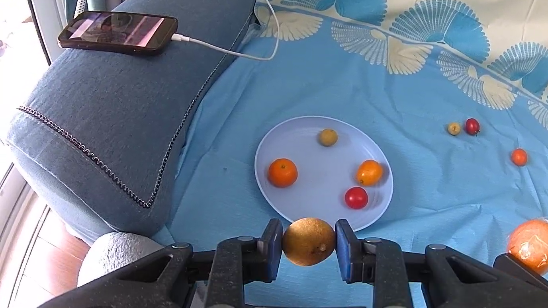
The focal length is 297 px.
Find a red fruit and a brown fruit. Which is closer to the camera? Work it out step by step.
Red fruit: at (356, 198), depth ≈ 37.9 cm
Brown fruit: at (309, 241), depth ≈ 12.9 cm
Comparison: 12.9 < 37.9
Closer: brown fruit
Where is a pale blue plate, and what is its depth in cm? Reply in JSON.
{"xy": [319, 167], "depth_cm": 41.8}
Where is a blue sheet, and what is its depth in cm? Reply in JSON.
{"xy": [438, 199], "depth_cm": 42.8}
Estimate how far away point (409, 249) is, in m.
0.352
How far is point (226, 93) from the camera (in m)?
0.477
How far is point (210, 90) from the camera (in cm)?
46.3
